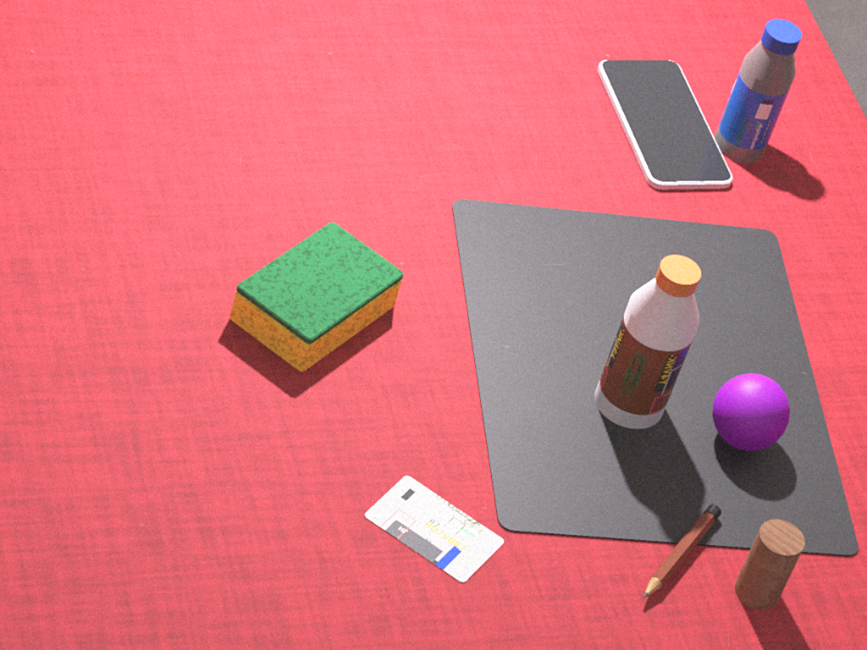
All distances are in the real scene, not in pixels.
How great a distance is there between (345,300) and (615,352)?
201 millimetres

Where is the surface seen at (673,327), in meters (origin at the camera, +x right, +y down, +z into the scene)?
(0.171, 0.002, 1.975)

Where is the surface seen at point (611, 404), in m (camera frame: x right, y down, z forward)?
(0.131, 0.058, 2.035)

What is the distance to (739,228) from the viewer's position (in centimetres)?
223.3

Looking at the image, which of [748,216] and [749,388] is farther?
[748,216]

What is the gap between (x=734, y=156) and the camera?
7.521 ft

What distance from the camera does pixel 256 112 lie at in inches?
86.82

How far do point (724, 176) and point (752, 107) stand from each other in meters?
0.061

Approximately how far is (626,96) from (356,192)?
279 millimetres

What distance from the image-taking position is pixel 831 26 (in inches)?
145.17

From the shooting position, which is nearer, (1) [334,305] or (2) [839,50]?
(1) [334,305]

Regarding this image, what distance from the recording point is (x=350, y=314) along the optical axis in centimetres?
201.7

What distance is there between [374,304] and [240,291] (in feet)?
0.339

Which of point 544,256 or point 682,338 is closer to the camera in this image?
point 682,338

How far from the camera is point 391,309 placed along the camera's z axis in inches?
81.85

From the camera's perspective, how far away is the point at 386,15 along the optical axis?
233.1 cm

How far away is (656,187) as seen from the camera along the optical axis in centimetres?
224.5
